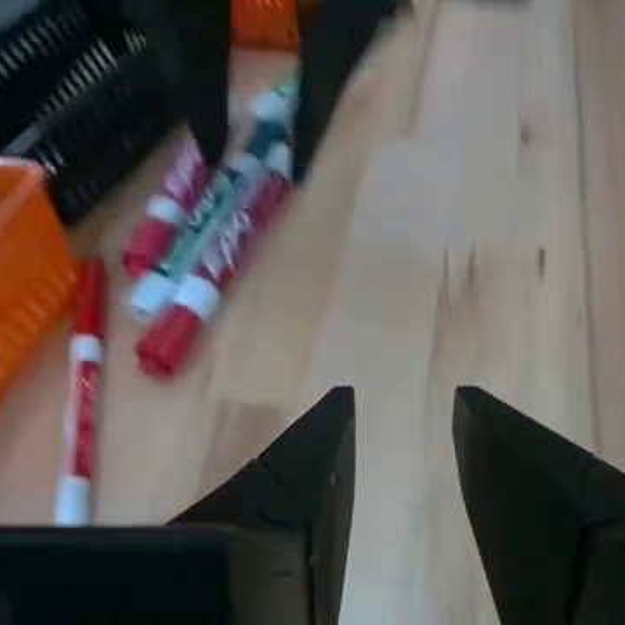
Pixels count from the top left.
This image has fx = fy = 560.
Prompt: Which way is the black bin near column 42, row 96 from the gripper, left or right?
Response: Left.

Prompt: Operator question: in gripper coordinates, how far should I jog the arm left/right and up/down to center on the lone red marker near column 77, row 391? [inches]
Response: Left: 4.6 in; down: 1.7 in.

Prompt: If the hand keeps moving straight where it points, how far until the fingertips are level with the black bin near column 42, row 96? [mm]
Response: 265 mm.

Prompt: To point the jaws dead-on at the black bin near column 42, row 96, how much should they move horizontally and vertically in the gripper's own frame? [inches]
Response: Left: 7.9 in; up: 2.6 in.

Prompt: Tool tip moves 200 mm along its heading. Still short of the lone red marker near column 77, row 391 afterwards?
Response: No.

